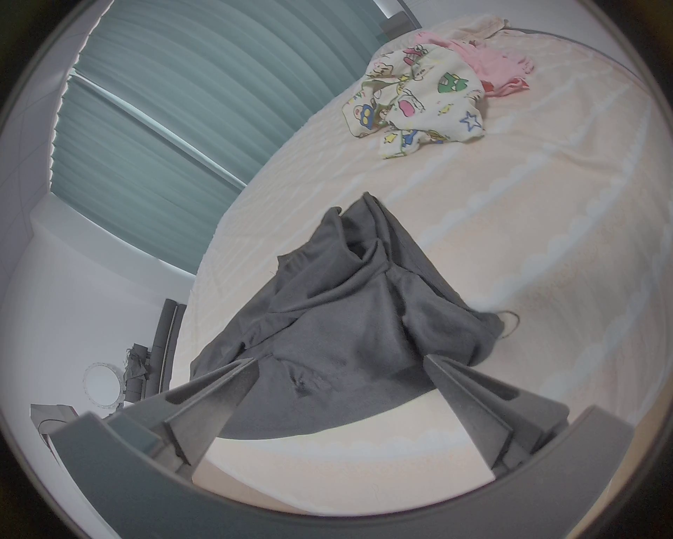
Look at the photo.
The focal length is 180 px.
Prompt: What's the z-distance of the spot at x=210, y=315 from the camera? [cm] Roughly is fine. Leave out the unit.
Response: 48

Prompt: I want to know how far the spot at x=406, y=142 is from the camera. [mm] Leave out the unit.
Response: 211

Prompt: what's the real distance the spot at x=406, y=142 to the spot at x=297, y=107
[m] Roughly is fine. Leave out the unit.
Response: 1.47

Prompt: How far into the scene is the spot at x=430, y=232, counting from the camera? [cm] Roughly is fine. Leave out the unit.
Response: 16

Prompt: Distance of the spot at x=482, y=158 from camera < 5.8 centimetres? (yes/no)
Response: No

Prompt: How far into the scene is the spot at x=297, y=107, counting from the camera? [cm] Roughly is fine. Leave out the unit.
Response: 111

